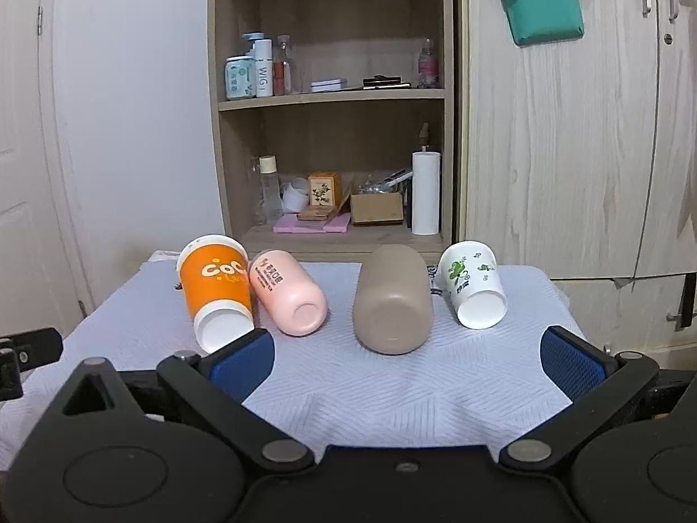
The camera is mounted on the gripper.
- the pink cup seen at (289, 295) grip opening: 2.3 inches
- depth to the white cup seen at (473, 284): 16.3 inches
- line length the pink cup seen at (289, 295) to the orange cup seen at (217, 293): 2.8 inches
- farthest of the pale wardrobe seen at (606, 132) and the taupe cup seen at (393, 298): the pale wardrobe
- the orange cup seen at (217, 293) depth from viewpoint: 14.6 inches
